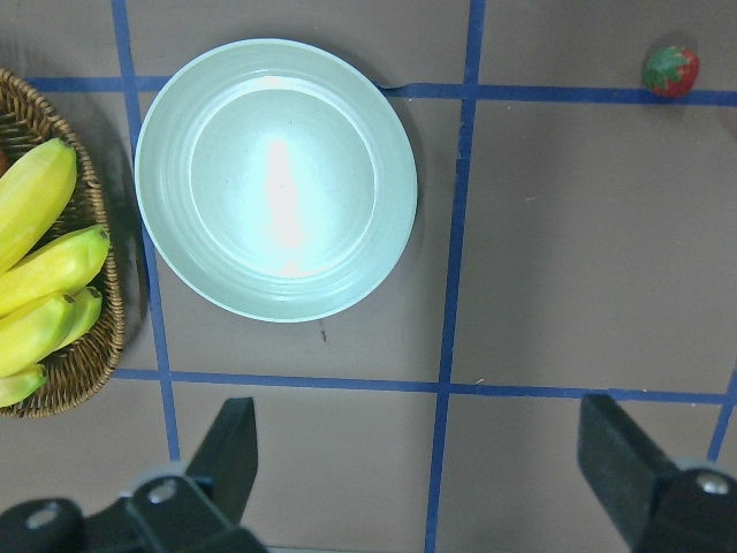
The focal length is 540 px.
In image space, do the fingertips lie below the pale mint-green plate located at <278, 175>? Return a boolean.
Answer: true
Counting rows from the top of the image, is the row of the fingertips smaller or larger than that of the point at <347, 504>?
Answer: smaller
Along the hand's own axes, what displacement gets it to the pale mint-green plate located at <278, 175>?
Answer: left: 0.089m / up: 0.061m / forward: 0.245m
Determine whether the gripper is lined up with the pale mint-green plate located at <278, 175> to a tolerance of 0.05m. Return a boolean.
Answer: false
